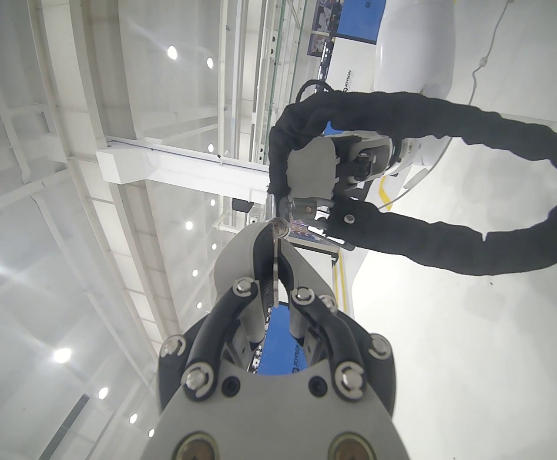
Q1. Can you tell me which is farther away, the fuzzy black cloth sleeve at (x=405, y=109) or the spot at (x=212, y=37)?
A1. the spot at (x=212, y=37)

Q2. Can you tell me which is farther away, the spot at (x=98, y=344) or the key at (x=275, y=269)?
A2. the spot at (x=98, y=344)

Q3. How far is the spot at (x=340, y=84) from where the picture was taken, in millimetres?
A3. roughly 3416 mm

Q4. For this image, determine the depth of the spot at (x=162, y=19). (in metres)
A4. roughly 3.314 m

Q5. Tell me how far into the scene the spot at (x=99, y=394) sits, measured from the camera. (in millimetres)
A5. roughly 4292 mm

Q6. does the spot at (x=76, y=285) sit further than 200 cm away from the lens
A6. yes

